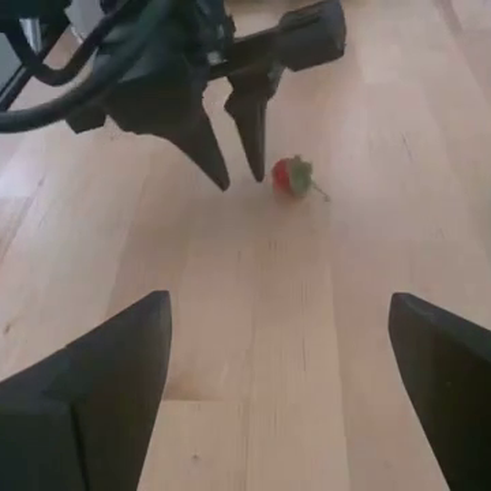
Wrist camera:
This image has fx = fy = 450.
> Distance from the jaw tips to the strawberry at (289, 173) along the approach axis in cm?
Approximately 22.2 cm
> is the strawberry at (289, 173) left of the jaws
Nope
